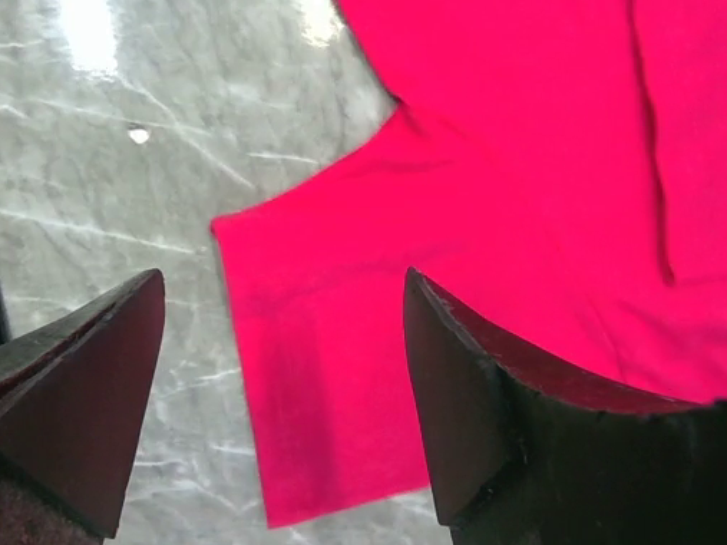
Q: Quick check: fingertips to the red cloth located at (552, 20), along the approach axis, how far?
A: ~0.152 meters
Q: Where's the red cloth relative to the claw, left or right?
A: Right
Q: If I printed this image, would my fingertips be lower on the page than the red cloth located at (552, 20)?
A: Yes
